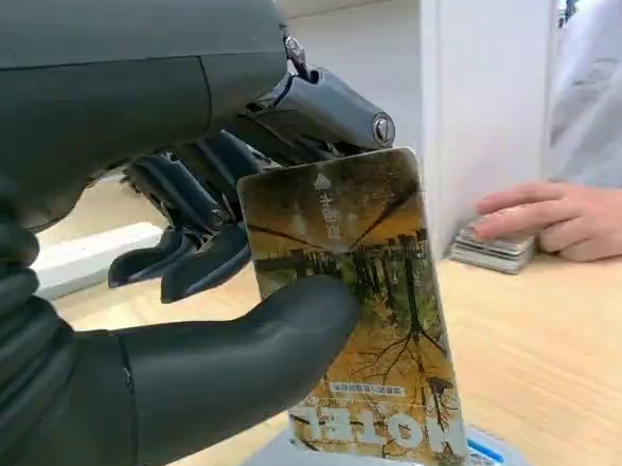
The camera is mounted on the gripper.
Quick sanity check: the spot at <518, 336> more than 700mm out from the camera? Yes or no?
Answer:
No
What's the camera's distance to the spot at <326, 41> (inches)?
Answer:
It's about 24.1in away.
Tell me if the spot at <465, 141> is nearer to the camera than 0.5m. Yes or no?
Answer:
Yes
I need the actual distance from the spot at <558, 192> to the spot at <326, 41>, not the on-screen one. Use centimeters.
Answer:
My estimate is 38.9cm.
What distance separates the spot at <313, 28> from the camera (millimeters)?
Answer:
Close to 621mm.
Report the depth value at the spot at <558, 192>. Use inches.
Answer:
13.9in, roughly.
